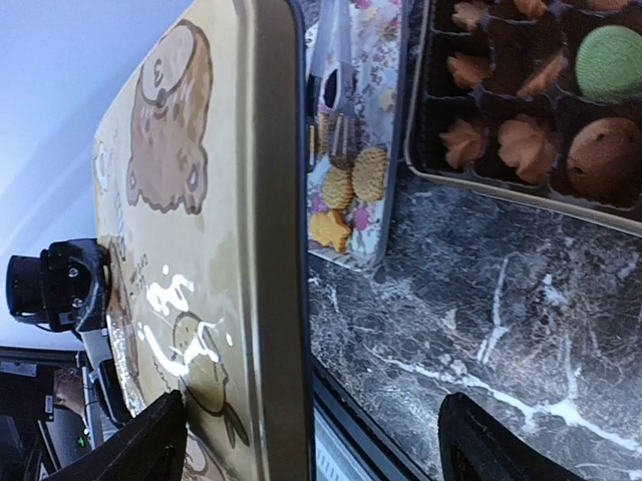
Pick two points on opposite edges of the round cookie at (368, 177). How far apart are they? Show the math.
Real size ~ 4.7 cm
Endpoints: (367, 201), (371, 148)
Apparent size = sqrt((371 - 367)**2 + (201 - 148)**2) = 53 px
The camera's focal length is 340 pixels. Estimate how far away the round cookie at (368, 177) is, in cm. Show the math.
Depth = focal length * real size / apparent size = 340 * 4.7 / 53 = 30.2 cm
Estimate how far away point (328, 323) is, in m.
0.366
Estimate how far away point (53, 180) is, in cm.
57.5
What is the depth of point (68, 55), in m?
0.521
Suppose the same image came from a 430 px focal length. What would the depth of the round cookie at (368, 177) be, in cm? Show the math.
Depth = focal length * real size / apparent size = 430 * 4.7 / 53 = 38.1 cm
